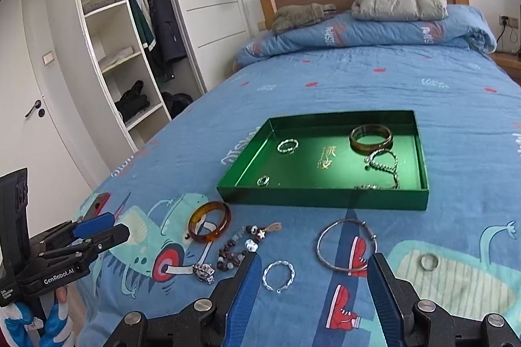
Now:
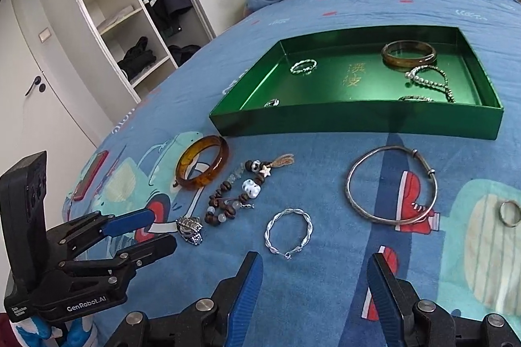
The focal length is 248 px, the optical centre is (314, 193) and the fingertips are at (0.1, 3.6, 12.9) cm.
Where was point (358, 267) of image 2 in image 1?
[324, 298]
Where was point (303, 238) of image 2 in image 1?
[289, 280]
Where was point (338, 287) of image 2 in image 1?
[311, 309]
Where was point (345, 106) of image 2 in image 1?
[318, 191]
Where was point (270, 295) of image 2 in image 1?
[267, 315]
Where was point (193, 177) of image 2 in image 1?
[204, 234]
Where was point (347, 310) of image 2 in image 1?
[317, 323]
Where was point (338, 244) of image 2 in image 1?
[311, 284]
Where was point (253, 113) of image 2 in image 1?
[251, 188]
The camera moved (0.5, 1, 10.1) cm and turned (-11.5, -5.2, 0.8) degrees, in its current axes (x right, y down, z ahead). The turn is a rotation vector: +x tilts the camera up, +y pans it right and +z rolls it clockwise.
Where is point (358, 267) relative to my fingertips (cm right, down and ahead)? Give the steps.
Match in image 1: (324, 298)
Lens distortion: too large to triangulate
Depth by eye ≈ 15.4 cm
Right of the camera ≈ 2.9 cm
Down from the camera ≈ 4.8 cm
Offset = (right, down, depth) − fingertips = (2.9, 4.8, 15.4) − (0.1, 3.6, 12.9) = (2.8, 1.2, 2.5) cm
Would closing now pinch that exact spot? no
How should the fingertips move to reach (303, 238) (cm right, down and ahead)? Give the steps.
Match in image 1: (289, 280)
Lens distortion: too large to triangulate
Depth by eye ≈ 17.9 cm
Right of the camera = (x − centre x) × depth ÷ focal length = (303 − 314) × 17.9 ÷ 248 = -0.8 cm
Down from the camera = (y − centre y) × depth ÷ focal length = (238 − 193) × 17.9 ÷ 248 = 3.2 cm
Offset = (right, down, depth) − fingertips = (-0.8, 3.2, 17.9) − (0.1, 3.6, 12.9) = (-0.9, -0.4, 5.0) cm
Would closing now pinch that exact spot? no
